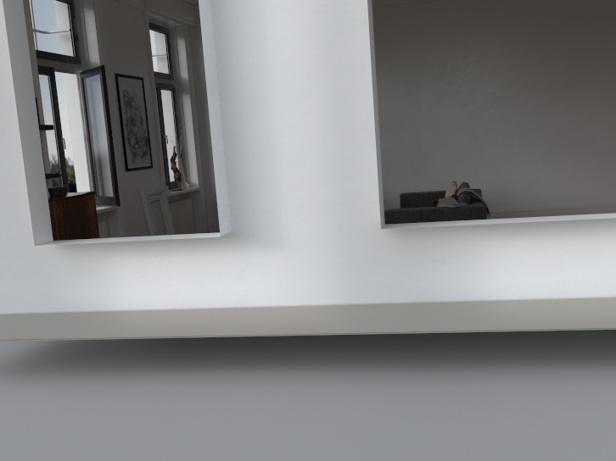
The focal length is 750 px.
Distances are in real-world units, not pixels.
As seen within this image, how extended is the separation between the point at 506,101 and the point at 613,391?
7608 millimetres

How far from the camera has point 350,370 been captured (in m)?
6.44

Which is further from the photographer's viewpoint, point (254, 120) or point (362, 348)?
point (362, 348)

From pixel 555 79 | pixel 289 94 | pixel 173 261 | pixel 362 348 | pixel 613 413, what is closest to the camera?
pixel 613 413

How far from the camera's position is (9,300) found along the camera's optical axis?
22.2 feet

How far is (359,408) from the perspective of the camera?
554cm

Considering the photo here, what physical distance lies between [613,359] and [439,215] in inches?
133

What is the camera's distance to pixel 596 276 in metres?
5.73

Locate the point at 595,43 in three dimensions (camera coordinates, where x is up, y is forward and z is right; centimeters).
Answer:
(293, 1190, 451)

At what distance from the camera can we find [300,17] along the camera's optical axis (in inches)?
233

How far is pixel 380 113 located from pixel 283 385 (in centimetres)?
741

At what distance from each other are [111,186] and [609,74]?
309 inches

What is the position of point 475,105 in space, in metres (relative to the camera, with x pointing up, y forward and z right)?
(2.05, 12.38, 2.74)

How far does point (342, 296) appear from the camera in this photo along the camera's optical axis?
6146 mm

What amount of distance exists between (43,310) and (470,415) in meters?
3.85

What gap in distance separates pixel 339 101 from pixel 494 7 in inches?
284

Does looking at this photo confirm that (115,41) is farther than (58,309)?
Yes

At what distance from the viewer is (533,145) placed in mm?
12281

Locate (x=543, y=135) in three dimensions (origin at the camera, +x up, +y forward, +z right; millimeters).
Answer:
(1543, 12225, 3813)

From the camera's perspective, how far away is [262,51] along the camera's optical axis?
237 inches

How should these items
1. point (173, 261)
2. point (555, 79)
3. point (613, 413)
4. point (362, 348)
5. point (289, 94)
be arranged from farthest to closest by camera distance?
point (555, 79)
point (362, 348)
point (173, 261)
point (289, 94)
point (613, 413)

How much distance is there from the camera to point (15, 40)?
622 centimetres
